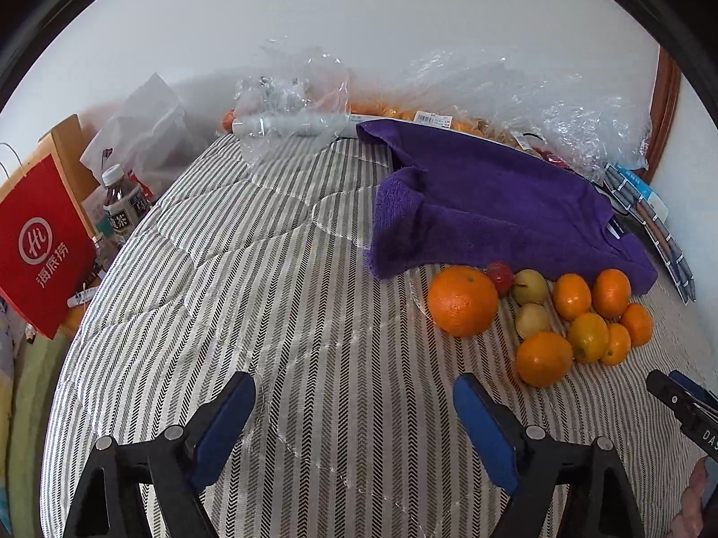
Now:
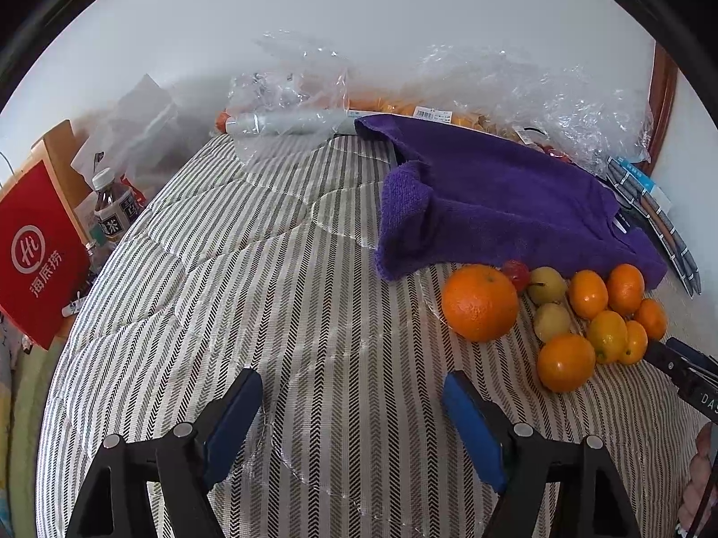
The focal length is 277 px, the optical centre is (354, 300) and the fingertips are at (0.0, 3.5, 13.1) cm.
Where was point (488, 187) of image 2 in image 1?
[481, 193]
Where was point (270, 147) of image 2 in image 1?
[275, 149]
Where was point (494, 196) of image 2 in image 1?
[485, 202]
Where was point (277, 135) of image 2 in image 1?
[281, 139]
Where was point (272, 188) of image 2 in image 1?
[276, 189]
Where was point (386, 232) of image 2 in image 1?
[377, 235]
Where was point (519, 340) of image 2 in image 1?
[500, 336]
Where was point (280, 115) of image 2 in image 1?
[285, 119]
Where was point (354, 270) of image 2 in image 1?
[349, 269]
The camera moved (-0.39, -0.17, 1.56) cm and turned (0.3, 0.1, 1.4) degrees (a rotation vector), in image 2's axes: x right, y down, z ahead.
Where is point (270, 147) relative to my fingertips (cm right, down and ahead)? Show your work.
In image 1: (275, 149)
Lens distortion: too large to triangulate
Depth by eye ≈ 23.1 cm
Right of the camera ≈ -8.2 cm
Down from the camera ≈ -14.9 cm
From the fingertips = (right, down, depth) − fingertips = (-8.2, -14.9, 23.1) − (0.0, 3.5, 13.1) = (-8.2, -18.4, 10.0) cm
Between the fingers? no
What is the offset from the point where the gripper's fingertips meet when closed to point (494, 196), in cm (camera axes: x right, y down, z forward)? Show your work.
In image 1: (485, 202)
Lens distortion: too large to triangulate
Depth by eye ≈ 22.7 cm
Right of the camera ≈ 13.4 cm
Down from the camera ≈ -10.0 cm
From the fingertips = (right, down, depth) − fingertips = (13.4, -10.0, 22.7) − (0.0, 3.5, 13.1) = (13.4, -13.5, 9.6) cm
Between the fingers? no
